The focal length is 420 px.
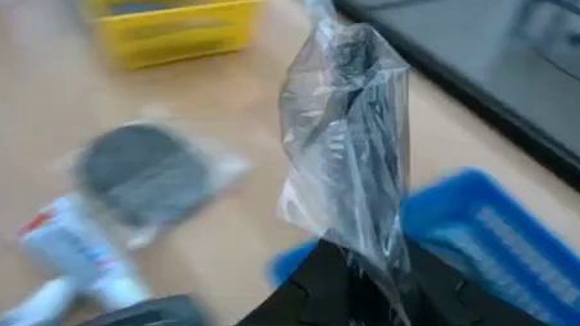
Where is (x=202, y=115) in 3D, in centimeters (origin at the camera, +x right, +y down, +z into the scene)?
(-7.0, -3.8, 34.9)

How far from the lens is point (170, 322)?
200 millimetres

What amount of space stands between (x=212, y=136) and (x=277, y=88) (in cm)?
8.5

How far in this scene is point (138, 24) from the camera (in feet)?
1.147

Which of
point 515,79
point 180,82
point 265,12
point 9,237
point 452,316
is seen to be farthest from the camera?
point 515,79

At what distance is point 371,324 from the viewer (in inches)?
3.34

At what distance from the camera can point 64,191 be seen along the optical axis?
281 millimetres

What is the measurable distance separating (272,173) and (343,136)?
21.9 centimetres

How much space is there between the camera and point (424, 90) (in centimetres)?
41.1

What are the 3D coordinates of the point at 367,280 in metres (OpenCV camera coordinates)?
(0.015, 0.023, 0.082)

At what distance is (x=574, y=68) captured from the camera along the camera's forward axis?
172.2cm

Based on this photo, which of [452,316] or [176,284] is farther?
[176,284]

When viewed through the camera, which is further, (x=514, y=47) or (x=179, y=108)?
(x=514, y=47)

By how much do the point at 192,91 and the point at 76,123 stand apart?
94 millimetres

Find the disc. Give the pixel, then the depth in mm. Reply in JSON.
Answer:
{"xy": [145, 174], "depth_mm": 287}

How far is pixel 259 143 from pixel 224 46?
131mm

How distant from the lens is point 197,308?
0.710ft

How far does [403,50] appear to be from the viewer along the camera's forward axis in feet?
1.480
